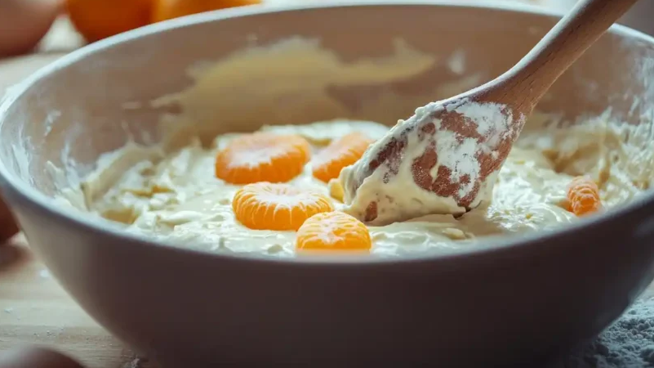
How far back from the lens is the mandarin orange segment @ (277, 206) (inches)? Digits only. 19.5
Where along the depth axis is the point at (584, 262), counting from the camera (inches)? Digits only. 15.3
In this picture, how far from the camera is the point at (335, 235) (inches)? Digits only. 18.1
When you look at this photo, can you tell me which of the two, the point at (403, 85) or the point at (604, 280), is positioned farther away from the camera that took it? point at (403, 85)
